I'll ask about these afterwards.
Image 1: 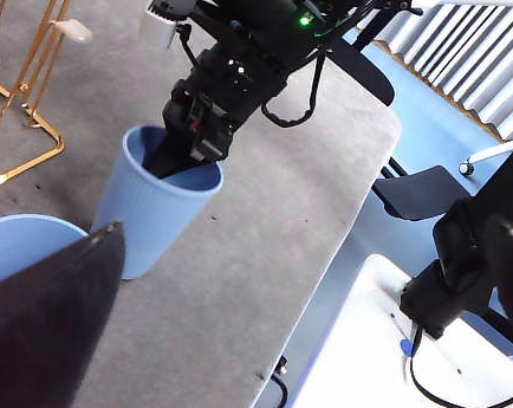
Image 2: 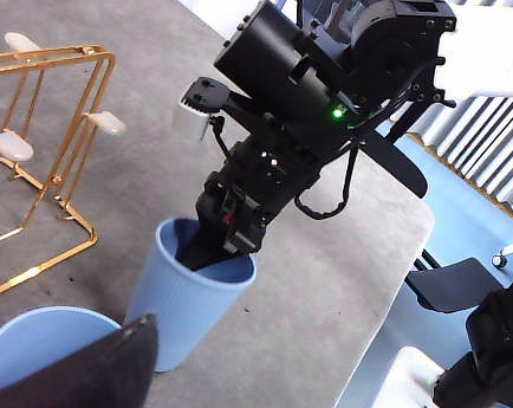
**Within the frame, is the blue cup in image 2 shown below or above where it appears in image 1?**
below

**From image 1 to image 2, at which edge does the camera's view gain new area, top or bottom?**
top

